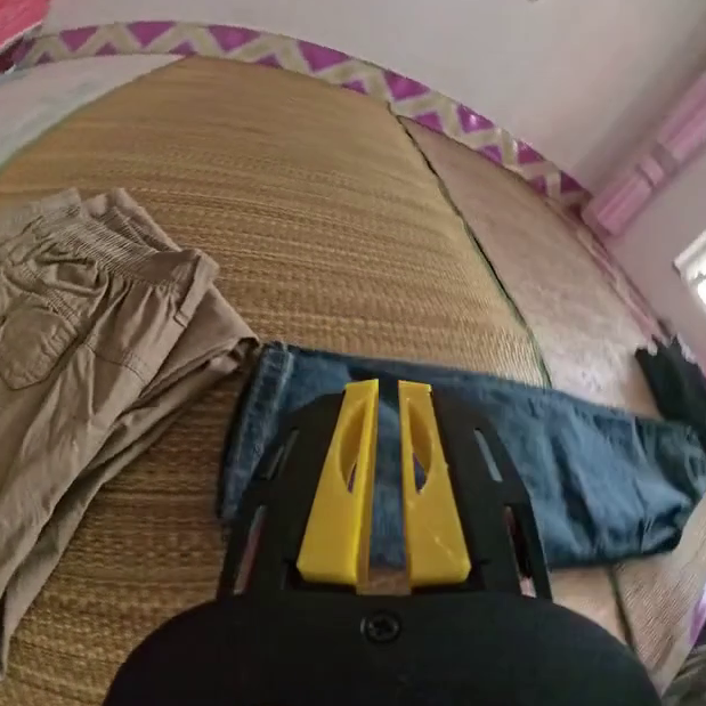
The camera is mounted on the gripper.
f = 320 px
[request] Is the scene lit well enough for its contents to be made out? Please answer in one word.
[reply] Yes
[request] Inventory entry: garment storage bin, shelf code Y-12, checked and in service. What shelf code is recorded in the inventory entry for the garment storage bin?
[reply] The recorded shelf code is Y-12.
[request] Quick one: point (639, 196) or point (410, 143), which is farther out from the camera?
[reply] Point (639, 196).
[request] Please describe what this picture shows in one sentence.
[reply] The picture shows a gripper with yellow fingers above a folded pair of blue jeans, with tan trousers lying beside it on a woven straw surface.
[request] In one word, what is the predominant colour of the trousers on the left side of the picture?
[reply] Tan
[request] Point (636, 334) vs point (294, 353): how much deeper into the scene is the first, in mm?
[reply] 690 millimeters.
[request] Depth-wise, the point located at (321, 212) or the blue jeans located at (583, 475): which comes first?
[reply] The blue jeans.
